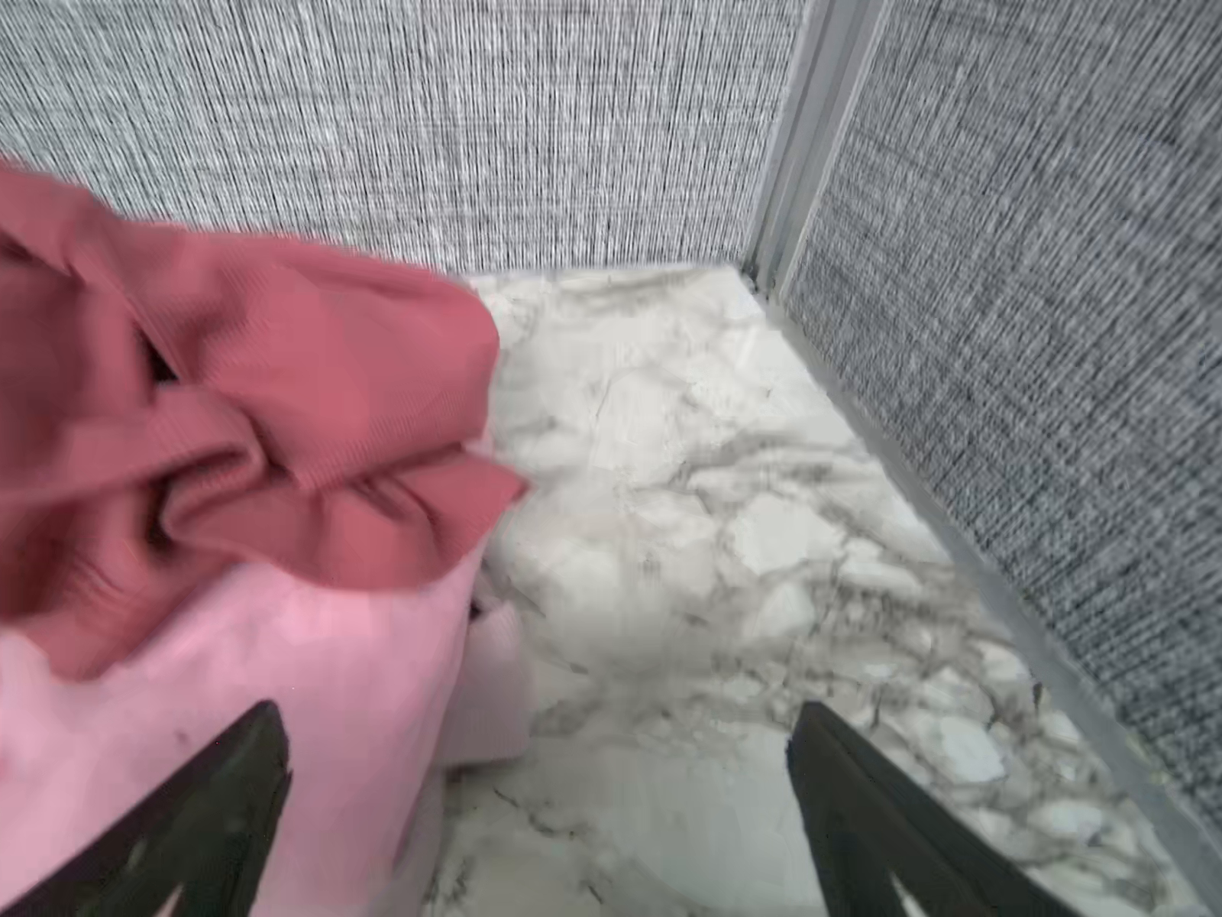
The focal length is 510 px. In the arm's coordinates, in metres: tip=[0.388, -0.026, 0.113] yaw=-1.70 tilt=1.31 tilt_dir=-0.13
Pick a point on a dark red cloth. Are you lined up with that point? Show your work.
Dark red cloth: at (52, 488)
Going straight down, the gripper lands at: (534, 867)
Error right in the image: about -0.097 m
Error up in the image: about 0.036 m
Image right, in the arm's axes = (cos(yaw), sin(yaw)) = (cos(-1.70), sin(-1.70)) = (-0.129, -0.992)
Image up, in the arm's axes = (-sin(yaw), cos(yaw)) = (0.992, -0.129)
Move = error right * image right + error up * image up = -0.097 * (-0.129, -0.992) + 0.036 * (0.992, -0.129) = (0.048, 0.092) m
Target = tip + move = (0.388, -0.026) + (0.048, 0.092) = (0.436, 0.066) m
Length of the move = sqrt(0.048^2 + 0.092^2) = 0.104 m
Lined up (within 0.02 m)? 0.104 >= 0.02, so no
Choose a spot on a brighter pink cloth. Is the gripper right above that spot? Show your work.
Brighter pink cloth: at (362, 663)
Going straight down, the gripper lands at: (534, 867)
Error right in the image: about -0.045 m
Error up in the image: about 0.028 m
Image right, in the arm's axes = (cos(yaw), sin(yaw)) = (cos(-1.70), sin(-1.70)) = (-0.129, -0.992)
Image up, in the arm's axes = (-sin(yaw), cos(yaw)) = (0.992, -0.129)
Move = error right * image right + error up * image up = -0.045 * (-0.129, -0.992) + 0.028 * (0.992, -0.129) = (0.034, 0.041) m
Target = tip + move = (0.388, -0.026) + (0.034, 0.041) = (0.422, 0.015) m
Length of the move = sqrt(0.034^2 + 0.041^2) = 0.053 m
Lined up (within 0.02 m)? 0.053 >= 0.02, so no
